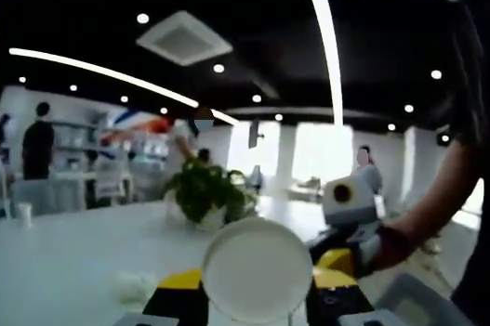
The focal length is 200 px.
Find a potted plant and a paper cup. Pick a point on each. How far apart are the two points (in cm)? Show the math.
Potted plant: at (205, 189), depth ≈ 72.7 cm
Paper cup: at (257, 264), depth ≈ 8.9 cm
Offset in the image plane ≈ 18.0 cm
Depth offset = 72.7 - 8.9 = 63.8 cm
Distance = √(offset in the image plane² + depth offset²) = √(18.0² + 63.8²) = 66.3 cm
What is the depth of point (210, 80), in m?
3.819
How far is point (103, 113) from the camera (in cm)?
366.4
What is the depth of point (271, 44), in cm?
238.5
